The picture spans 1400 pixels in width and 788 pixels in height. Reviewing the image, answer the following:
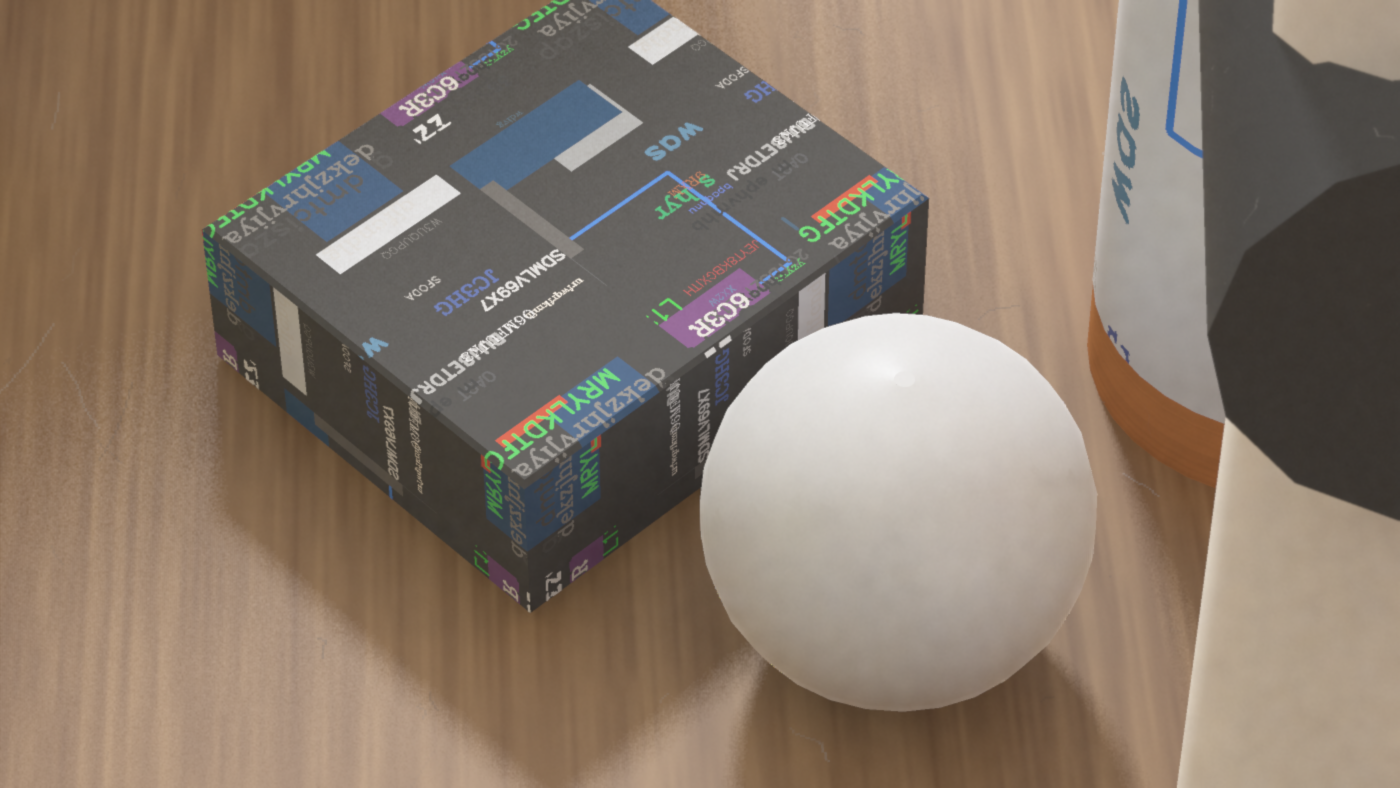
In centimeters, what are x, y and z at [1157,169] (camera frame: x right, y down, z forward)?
(6.6, -3.2, 63.0)

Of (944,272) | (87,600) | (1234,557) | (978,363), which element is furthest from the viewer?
(944,272)

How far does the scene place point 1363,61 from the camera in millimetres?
410

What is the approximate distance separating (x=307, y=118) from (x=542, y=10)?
0.164ft

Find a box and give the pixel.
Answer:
(556,280)

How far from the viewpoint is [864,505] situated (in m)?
0.598

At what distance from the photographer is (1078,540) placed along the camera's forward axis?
61.2 centimetres

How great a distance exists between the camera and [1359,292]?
0.414 m

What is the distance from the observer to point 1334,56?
41.3 cm

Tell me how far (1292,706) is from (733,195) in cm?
20.5

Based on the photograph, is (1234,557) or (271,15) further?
(271,15)

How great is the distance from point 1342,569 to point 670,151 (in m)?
0.230

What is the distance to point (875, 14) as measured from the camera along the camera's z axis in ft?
2.416

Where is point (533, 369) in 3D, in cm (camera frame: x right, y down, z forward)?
(-2.4, -0.4, 64.2)

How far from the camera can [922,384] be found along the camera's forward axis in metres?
0.604

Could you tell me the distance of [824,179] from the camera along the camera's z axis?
0.668 m

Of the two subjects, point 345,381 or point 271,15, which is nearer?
point 345,381

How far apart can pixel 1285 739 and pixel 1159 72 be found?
0.512 feet
